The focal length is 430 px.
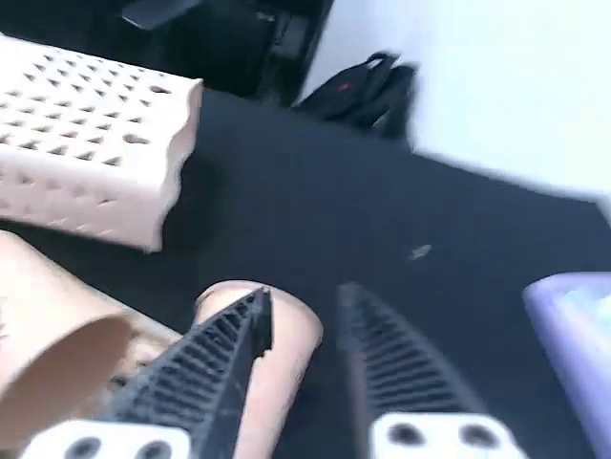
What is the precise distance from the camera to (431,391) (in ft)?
0.279

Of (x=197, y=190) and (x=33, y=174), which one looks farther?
(x=197, y=190)

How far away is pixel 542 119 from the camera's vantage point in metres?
0.743

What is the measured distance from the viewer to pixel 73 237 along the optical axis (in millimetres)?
295

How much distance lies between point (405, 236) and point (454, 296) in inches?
2.61

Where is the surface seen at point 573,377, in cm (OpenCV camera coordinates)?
(20.6, 11.6, 32.7)

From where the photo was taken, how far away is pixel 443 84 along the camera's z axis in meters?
0.964

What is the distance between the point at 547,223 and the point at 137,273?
413mm

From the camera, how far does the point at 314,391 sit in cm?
27.3

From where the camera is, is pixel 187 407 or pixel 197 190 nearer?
pixel 187 407

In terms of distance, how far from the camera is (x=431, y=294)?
35.4 cm

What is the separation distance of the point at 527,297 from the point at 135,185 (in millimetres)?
334

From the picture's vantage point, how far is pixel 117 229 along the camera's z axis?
0.945 feet

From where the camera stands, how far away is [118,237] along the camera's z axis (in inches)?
11.51

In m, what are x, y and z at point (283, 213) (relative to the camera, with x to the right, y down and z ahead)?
(-0.014, -0.008, 0.364)

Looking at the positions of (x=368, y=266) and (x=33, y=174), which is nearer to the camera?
(x=33, y=174)

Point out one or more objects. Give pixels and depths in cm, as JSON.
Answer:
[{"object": "paper cup", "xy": [288, 360], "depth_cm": 22.0}, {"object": "basket", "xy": [86, 173], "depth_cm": 26.1}]

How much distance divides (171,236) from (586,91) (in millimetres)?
682
